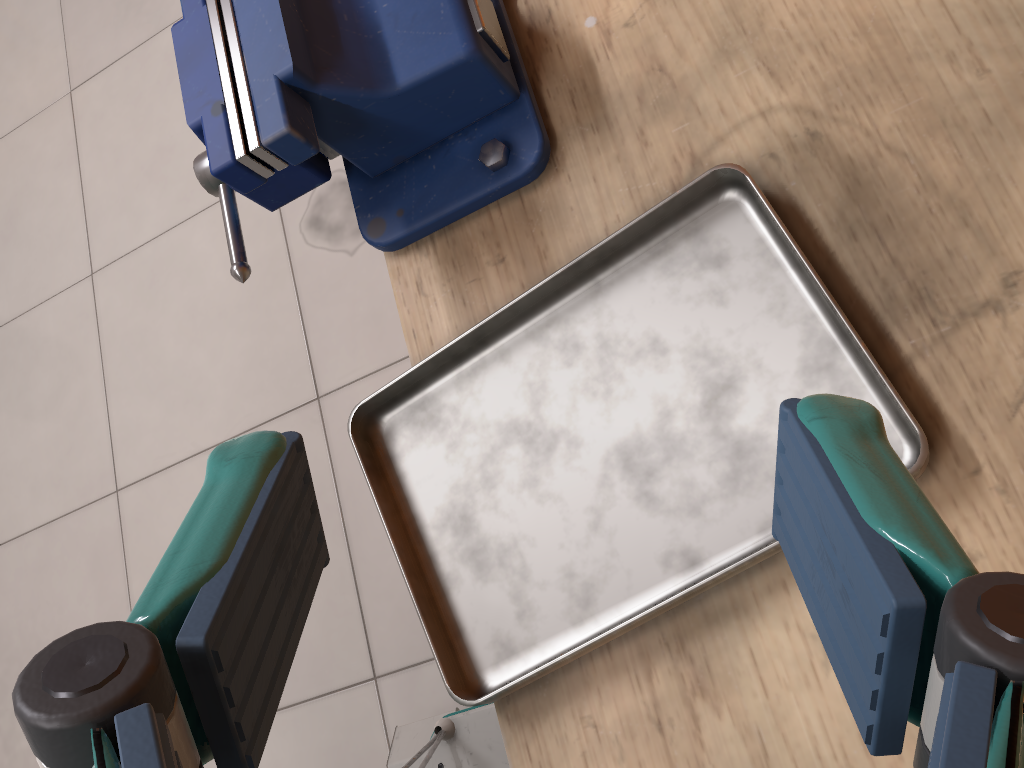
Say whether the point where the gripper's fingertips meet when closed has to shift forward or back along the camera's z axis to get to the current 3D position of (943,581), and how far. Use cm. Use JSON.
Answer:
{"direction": "back", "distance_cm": 3.4}

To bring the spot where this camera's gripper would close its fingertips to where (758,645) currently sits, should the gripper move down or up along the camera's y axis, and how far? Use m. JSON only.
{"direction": "down", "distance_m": 0.103}

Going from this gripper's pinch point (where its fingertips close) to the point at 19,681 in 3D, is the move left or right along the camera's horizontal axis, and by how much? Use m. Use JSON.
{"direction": "left", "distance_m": 0.056}

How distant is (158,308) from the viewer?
1915mm

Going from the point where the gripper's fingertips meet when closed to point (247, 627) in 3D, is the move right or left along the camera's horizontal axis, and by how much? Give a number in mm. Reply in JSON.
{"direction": "left", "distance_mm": 37}

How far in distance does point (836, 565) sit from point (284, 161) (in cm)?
42.9

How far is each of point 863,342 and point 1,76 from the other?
8.258 feet

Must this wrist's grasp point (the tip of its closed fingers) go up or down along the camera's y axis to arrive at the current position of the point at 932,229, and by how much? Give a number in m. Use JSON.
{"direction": "up", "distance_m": 0.093}

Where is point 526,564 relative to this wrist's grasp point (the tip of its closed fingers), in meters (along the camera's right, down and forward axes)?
(0.003, 0.076, 0.355)

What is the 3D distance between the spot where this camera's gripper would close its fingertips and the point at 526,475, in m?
0.367

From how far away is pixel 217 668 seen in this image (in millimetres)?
103

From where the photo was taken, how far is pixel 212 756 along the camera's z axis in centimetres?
11.6

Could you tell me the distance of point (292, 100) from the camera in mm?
479

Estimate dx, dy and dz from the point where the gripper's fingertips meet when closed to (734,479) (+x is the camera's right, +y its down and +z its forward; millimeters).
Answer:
(104, 27, 318)

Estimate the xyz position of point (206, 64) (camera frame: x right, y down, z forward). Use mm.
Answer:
(-164, -172, 500)

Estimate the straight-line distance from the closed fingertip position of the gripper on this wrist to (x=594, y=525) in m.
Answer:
0.350

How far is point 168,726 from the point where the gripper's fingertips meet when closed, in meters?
0.057

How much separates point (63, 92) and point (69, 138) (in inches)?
5.43

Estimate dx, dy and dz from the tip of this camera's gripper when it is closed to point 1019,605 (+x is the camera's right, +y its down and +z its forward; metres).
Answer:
(0.046, 0.003, -0.042)

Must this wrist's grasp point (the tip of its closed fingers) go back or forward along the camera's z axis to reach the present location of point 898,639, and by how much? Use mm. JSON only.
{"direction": "back", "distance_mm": 36}
